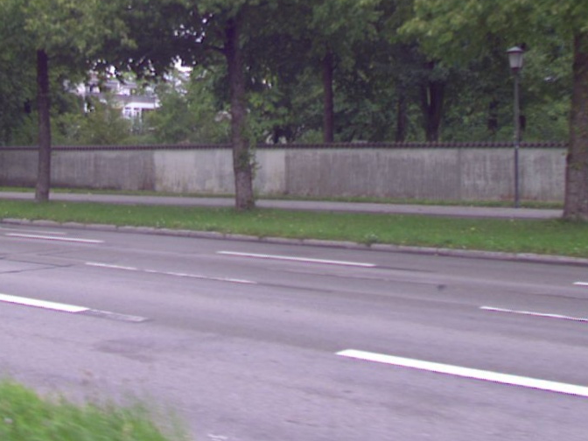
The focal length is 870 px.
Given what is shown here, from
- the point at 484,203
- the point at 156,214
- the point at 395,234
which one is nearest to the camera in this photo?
the point at 395,234

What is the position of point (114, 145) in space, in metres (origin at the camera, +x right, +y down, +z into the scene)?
(-9.35, -3.71, 44.36)

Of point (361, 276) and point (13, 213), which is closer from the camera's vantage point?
point (361, 276)

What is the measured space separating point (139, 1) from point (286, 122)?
46.0 m

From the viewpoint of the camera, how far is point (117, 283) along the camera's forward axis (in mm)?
10755

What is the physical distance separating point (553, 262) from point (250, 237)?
6.18 metres

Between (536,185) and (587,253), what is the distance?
1489 cm

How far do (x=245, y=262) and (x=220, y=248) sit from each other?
302 cm

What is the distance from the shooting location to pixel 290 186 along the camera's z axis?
3449 cm

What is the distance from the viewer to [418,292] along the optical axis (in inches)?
415

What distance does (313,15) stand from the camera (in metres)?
19.7

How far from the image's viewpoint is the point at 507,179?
3013cm

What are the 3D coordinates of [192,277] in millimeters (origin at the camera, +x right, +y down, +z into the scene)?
(-1338, 727, 11339)

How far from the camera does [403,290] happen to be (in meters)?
10.8

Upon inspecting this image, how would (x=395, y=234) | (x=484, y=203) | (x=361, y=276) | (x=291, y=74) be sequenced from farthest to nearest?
(x=291, y=74)
(x=484, y=203)
(x=395, y=234)
(x=361, y=276)

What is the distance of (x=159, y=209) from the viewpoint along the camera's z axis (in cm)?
2472

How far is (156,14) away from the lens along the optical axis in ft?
64.4

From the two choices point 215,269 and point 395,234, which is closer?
point 215,269

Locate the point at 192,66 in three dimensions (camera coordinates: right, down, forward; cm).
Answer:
(-278, -406, 2352)

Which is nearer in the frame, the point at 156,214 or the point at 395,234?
the point at 395,234

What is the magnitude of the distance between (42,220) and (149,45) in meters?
5.28

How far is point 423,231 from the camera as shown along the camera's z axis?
1813cm

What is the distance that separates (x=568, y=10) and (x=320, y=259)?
614 cm
